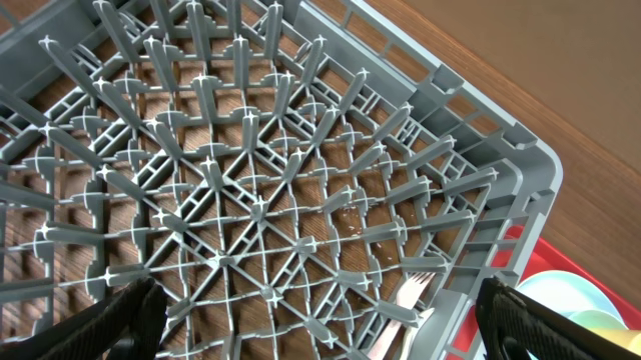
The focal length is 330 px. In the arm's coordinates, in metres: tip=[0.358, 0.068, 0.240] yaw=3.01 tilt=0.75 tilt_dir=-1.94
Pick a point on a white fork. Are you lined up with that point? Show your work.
White fork: pixel (407, 294)
Where the gripper would land if it went straight down: (268, 278)
Error right in the image ≈ 0.140 m
Error up in the image ≈ -0.016 m
Image right, in the arm's axes = (cos(yaw), sin(yaw)) = (cos(3.01), sin(3.01)) = (-0.991, 0.131)
Image up, in the arm's axes = (-sin(yaw), cos(yaw)) = (-0.131, -0.991)
Move = error right × image right + error up × image up = 0.140 × (-0.991, 0.131) + (-0.016) × (-0.131, -0.991) = (-0.137, 0.034) m
Goal = tip + move = (0.358, 0.068) + (-0.137, 0.034) = (0.221, 0.102) m
Distance to move = √((-0.137)² + 0.034²) = 0.141 m
Lined up (within 0.02 m)? 0.141 ≥ 0.02, so no
